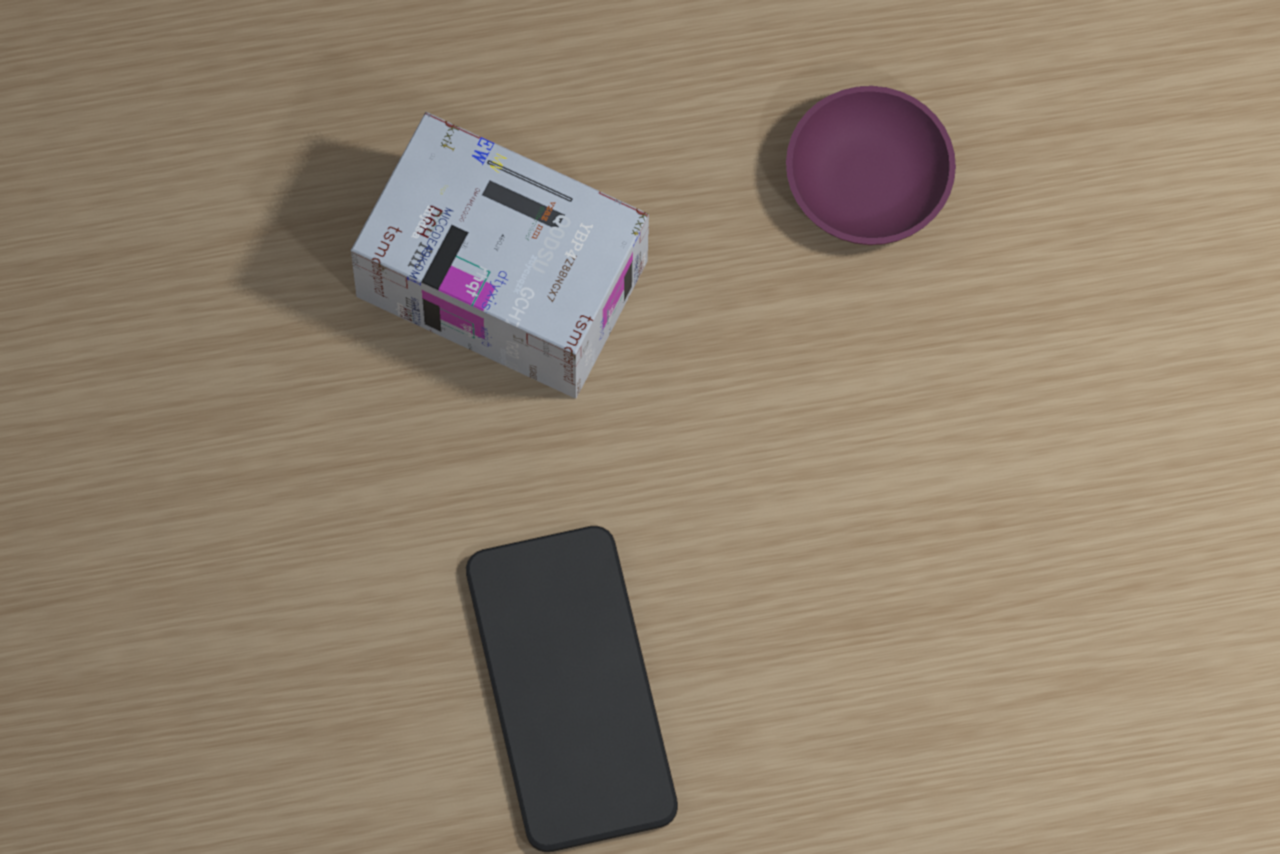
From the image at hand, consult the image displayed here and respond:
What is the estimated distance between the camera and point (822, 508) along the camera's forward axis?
2.513 m

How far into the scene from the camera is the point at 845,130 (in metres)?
2.567

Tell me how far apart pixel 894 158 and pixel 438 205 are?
233 millimetres

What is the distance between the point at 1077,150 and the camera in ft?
8.440

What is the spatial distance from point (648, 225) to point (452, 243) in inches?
3.74

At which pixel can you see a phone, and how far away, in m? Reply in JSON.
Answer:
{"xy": [571, 689], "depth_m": 2.475}

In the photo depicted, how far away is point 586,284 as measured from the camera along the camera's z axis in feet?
8.129

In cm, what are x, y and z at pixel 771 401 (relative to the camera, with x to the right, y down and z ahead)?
(6.3, -1.2, 253.0)

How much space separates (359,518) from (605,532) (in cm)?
11.7

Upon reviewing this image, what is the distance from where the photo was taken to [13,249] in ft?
8.369

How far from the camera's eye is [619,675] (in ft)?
8.128

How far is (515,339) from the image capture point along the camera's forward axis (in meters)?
2.489

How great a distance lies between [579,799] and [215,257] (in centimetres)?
32.4

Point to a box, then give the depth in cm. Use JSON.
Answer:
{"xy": [500, 254], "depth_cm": 248.2}

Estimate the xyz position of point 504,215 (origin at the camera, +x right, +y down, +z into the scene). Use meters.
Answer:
(-0.064, -0.100, 2.488)

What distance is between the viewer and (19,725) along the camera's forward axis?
2476 millimetres
